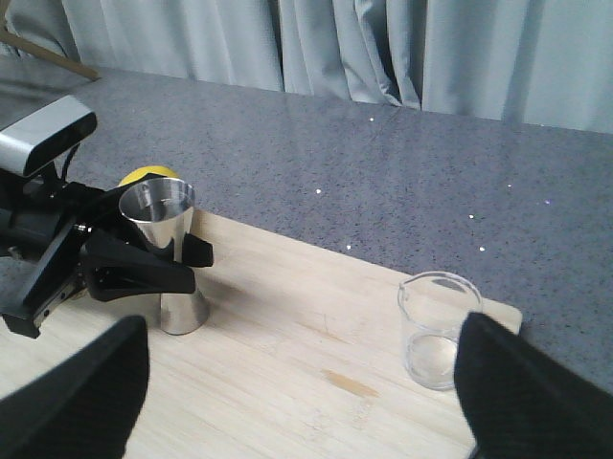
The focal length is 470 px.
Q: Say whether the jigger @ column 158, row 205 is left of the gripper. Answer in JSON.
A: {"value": true}
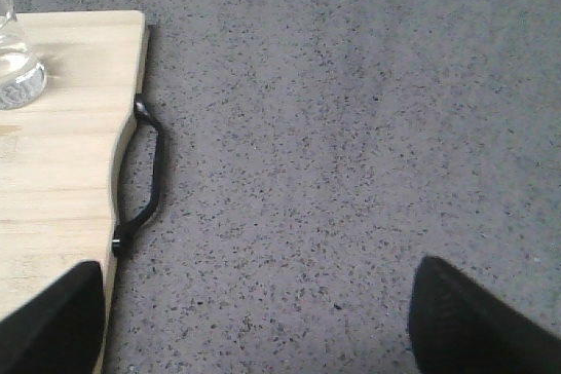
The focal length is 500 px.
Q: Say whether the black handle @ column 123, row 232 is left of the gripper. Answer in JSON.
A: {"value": true}
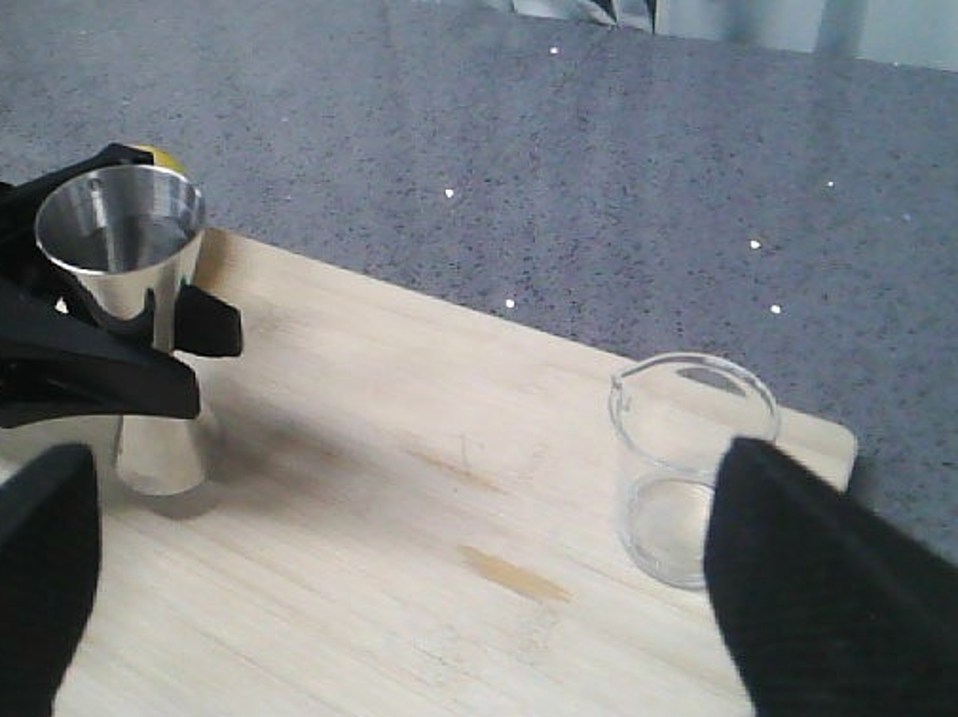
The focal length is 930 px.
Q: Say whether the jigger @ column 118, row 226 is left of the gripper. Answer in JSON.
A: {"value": true}
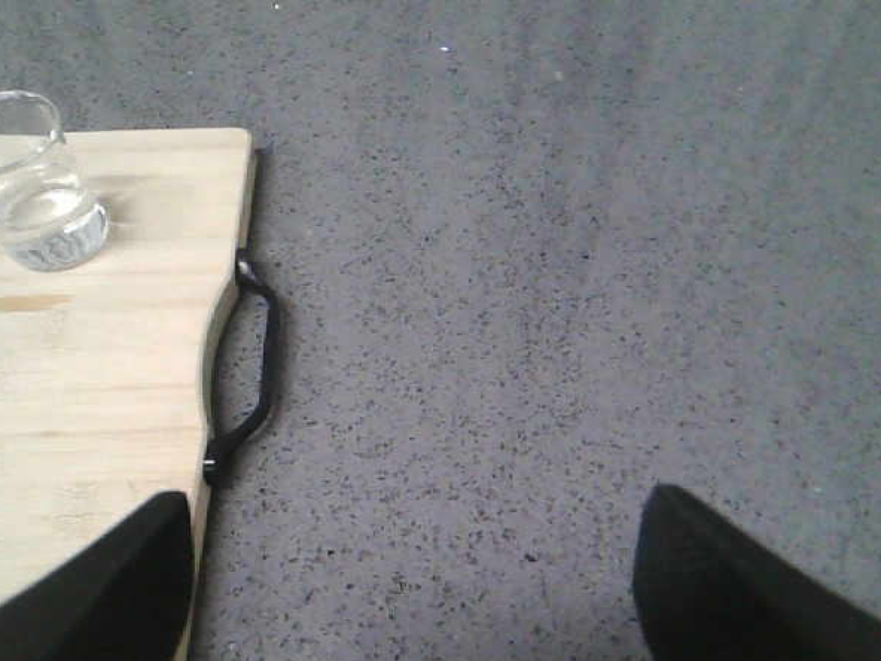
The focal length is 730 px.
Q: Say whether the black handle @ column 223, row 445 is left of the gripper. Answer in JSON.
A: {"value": true}
